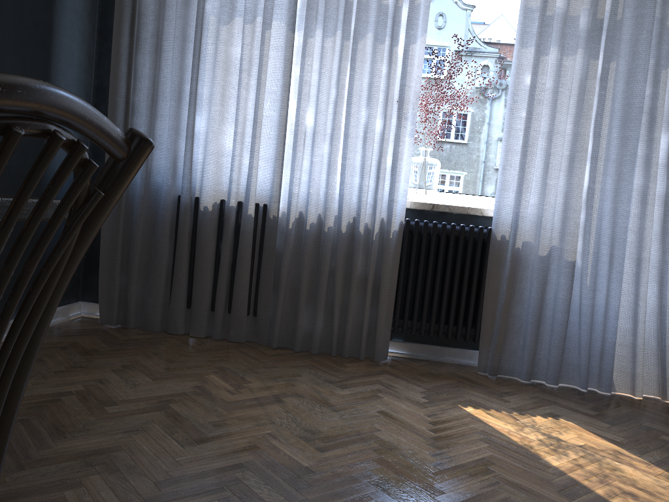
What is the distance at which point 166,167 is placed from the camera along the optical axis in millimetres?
3020

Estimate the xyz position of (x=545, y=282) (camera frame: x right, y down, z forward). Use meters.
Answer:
(1.04, 0.11, 2.85)

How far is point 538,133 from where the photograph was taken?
9.14ft

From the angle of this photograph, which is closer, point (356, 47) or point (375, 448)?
point (375, 448)

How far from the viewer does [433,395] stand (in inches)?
98.3

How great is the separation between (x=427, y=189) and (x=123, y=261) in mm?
1675

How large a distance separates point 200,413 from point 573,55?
232 cm

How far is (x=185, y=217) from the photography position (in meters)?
3.03

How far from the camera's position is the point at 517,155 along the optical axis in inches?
112

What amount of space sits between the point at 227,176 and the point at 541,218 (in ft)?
5.26

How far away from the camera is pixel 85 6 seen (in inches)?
121

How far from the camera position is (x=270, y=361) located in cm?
278

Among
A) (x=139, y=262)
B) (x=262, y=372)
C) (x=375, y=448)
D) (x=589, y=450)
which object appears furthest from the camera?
(x=139, y=262)

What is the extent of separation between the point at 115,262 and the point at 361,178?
4.54ft

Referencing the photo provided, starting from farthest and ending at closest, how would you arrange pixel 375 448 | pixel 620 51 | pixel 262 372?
pixel 620 51 → pixel 262 372 → pixel 375 448

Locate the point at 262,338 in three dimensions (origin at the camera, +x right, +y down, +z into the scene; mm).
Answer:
(-376, 410, 3048)

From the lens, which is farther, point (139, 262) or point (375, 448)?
point (139, 262)

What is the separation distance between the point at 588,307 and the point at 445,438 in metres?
1.21

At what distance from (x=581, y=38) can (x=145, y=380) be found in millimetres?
2521

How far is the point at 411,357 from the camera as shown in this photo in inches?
123

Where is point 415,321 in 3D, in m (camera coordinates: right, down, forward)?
(0.41, 0.32, 2.98)

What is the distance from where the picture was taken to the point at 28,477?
4.82 feet

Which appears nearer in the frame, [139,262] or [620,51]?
[620,51]
